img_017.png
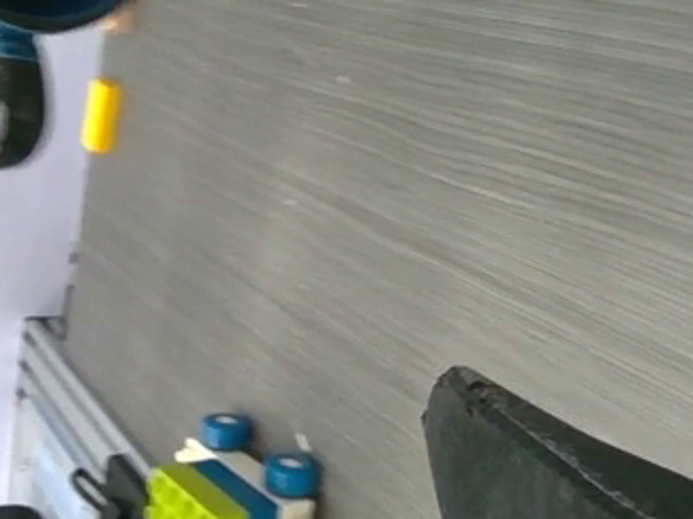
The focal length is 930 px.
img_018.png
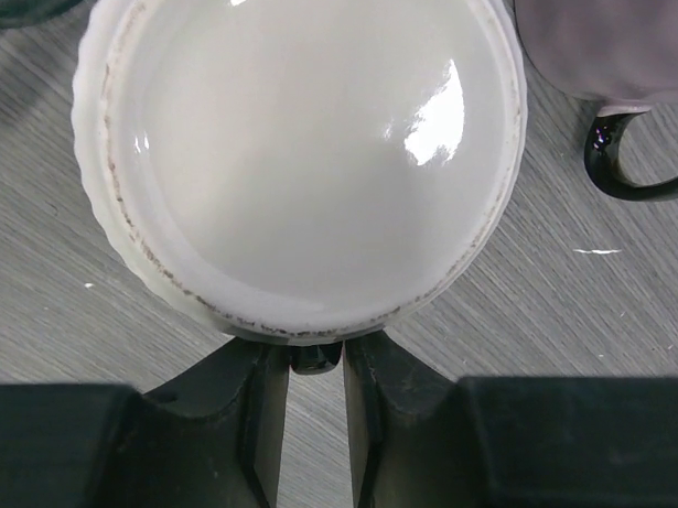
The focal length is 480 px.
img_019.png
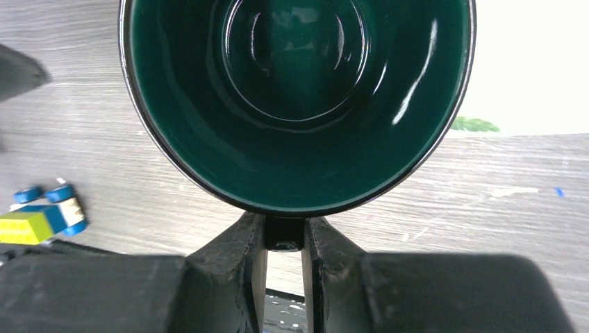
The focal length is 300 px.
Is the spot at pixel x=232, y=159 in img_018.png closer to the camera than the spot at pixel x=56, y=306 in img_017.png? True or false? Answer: true
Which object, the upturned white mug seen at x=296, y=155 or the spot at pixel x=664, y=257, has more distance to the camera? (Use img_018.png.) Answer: the spot at pixel x=664, y=257
